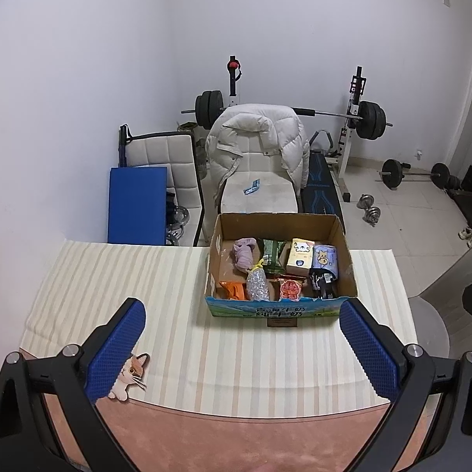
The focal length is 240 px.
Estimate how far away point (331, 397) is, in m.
0.395
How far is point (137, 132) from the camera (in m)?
1.168
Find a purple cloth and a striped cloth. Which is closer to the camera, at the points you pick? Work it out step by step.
Purple cloth: at (242, 249), depth ≈ 61.8 cm
Striped cloth: at (210, 365), depth ≈ 46.3 cm
Depths: 46.3 < 61.8
Closer to the camera: striped cloth
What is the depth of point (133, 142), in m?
1.017
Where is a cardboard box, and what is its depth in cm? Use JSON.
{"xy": [325, 229], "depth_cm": 64.5}
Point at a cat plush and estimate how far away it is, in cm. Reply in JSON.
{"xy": [132, 374], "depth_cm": 43.6}
